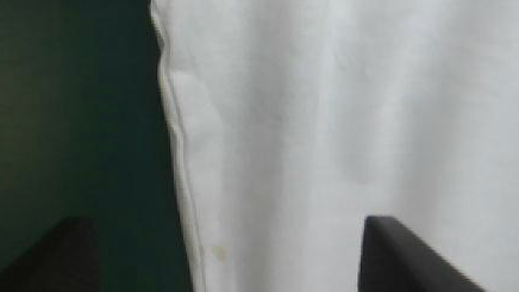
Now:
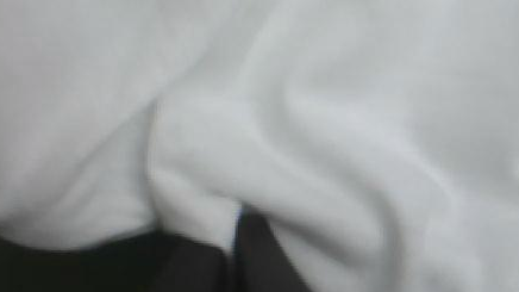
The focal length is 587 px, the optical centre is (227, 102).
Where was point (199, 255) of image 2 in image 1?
on the gripper
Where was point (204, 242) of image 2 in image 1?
on the gripper
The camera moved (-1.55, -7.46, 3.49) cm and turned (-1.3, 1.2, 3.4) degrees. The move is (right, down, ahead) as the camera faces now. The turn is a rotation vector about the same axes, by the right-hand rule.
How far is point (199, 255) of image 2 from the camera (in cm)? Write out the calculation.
Match in image 1: it moves with the camera, so can't triangulate
Depth by eye ~ 9.7 cm
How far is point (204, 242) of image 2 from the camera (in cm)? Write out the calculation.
Match in image 1: it moves with the camera, so can't triangulate
Depth by eye ~ 10.2 cm
